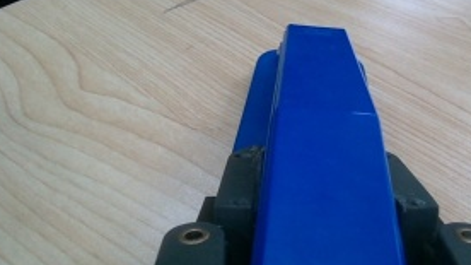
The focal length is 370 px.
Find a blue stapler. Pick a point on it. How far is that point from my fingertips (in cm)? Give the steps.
Where the fingertips would meet: pixel (310, 180), depth ≈ 11.2 cm
Blue stapler: pixel (321, 176), depth ≈ 7.8 cm
Forward = object depth - fingertip depth = 7.8 - 11.2 = -3.4 cm
Right of the fingertips ≈ 0.0 cm
Down from the fingertips ≈ -0.3 cm
Straight-line distance = √(forward² + right² + down²) = √((-3.4)² + 0.0² + (-0.3)²) = 3.4 cm
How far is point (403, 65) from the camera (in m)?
0.182
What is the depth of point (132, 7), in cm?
20.7
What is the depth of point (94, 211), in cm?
12.7
